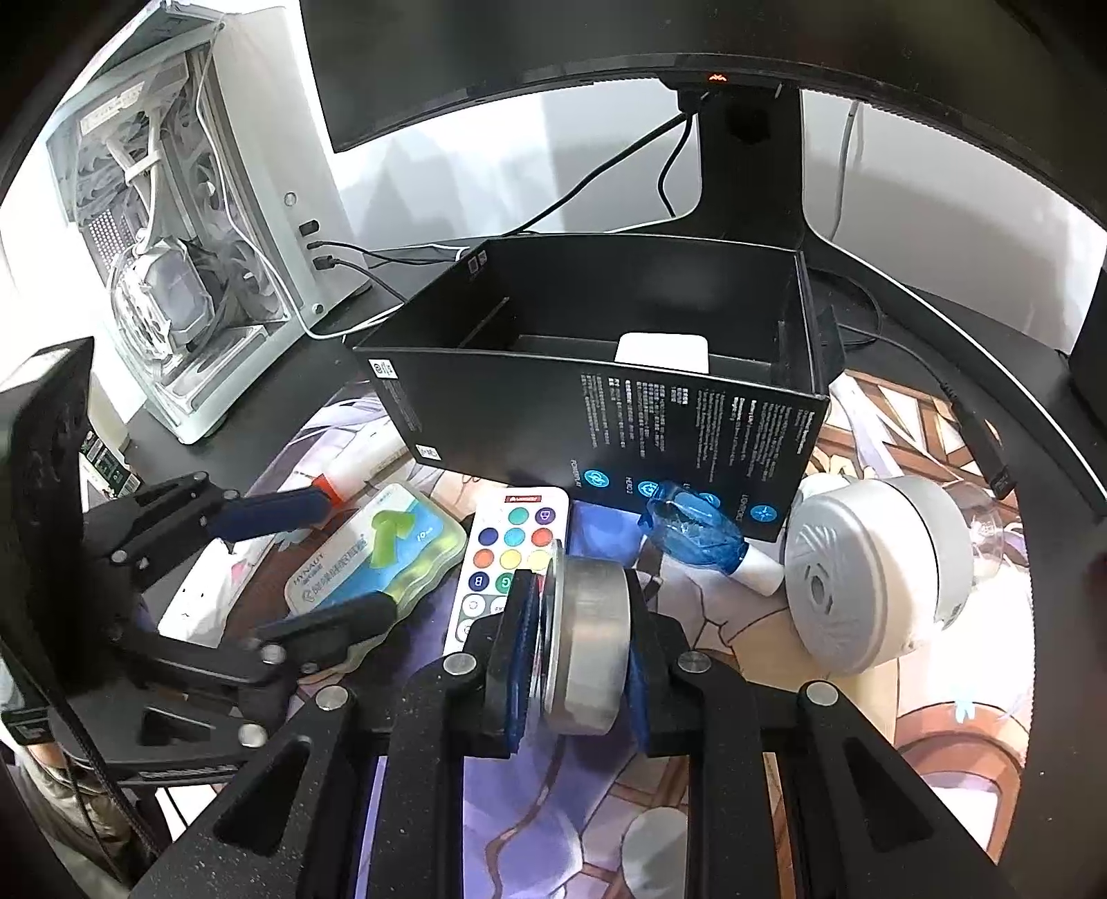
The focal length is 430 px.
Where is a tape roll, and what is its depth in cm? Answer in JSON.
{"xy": [586, 594], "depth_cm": 10.1}
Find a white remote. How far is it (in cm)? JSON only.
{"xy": [517, 523], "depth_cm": 17.0}
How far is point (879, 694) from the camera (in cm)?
10.6
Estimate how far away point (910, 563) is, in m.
0.08
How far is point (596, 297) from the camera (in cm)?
22.7
